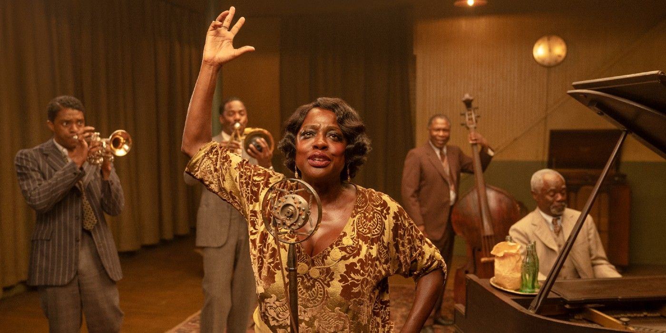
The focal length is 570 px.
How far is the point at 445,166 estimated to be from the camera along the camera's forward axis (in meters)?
4.90

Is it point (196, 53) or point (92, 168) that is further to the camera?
point (196, 53)

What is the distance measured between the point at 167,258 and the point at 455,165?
12.6 ft

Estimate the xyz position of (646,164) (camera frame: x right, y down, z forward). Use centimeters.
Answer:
(380, -3, 688)

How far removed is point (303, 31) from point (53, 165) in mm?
5389

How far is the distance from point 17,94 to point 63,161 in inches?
107

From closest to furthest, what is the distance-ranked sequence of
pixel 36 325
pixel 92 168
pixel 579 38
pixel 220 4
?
pixel 92 168
pixel 36 325
pixel 220 4
pixel 579 38

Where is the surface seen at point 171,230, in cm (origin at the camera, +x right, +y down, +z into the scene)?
(-217, 87, 763)

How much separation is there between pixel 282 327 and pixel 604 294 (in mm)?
1566

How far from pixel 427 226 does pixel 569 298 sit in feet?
8.09

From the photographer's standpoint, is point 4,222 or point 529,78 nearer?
point 4,222

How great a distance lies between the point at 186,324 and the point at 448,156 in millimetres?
2588

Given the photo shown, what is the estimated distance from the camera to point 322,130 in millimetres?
1680

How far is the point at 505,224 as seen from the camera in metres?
4.34

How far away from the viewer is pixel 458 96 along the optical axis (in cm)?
743

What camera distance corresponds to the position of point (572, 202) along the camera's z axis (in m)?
6.68

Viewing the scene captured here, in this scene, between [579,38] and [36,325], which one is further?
[579,38]

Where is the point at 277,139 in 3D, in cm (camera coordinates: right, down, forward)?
(-83, -40, 842)

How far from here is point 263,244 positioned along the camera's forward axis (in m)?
1.66

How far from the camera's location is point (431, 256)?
178cm

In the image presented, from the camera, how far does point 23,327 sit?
4.46 metres

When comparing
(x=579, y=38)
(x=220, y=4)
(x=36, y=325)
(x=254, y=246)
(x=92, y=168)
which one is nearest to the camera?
(x=254, y=246)

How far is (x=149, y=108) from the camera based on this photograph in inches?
281
